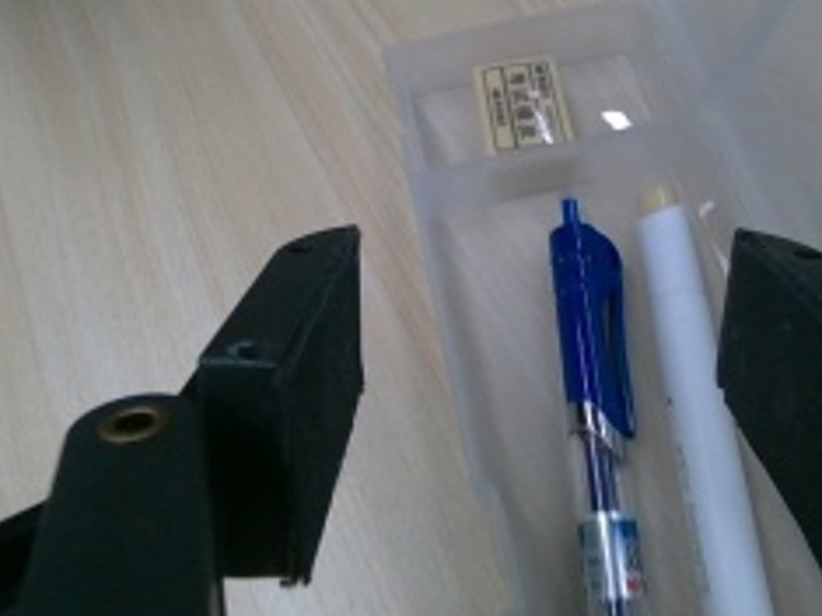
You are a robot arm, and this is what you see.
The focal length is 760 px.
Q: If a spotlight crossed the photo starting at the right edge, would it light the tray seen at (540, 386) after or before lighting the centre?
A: Before.
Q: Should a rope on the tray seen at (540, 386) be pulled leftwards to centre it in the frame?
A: Yes.
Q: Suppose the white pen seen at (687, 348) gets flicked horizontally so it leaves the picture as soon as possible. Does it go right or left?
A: Right.
